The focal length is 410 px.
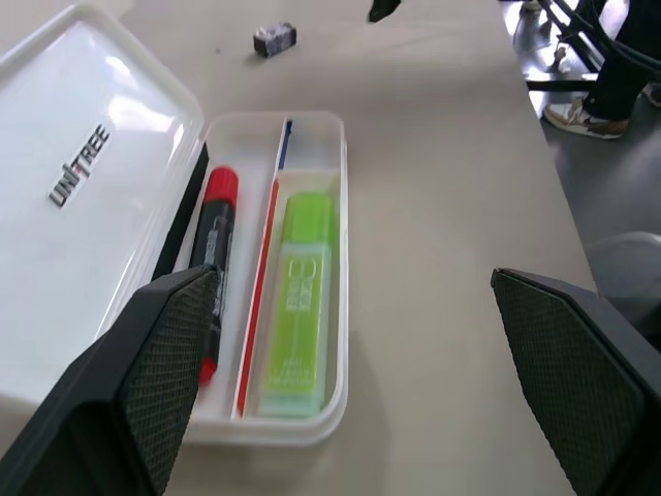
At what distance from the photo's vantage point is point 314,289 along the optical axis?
0.177 metres

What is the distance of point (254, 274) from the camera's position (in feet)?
0.642

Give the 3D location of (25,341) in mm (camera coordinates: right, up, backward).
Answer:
(-96, -29, -127)

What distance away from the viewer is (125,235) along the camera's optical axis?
17.1 cm

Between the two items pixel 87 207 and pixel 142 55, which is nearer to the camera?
pixel 87 207

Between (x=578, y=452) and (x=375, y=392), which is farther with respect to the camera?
(x=375, y=392)

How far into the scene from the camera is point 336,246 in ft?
0.657

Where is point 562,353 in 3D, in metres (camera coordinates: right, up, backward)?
(0.042, -0.019, -0.074)

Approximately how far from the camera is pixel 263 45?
321mm

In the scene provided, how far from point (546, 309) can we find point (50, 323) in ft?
0.485

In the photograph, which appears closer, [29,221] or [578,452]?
[578,452]

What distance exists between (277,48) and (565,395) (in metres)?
0.332

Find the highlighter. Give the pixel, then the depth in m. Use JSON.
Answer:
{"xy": [297, 299], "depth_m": 0.174}

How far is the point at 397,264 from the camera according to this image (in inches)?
7.74

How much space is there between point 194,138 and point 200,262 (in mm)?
78

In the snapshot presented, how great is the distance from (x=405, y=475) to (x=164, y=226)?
145 mm

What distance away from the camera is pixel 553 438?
0.077 m

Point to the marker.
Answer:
(212, 257)

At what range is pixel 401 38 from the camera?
346 mm
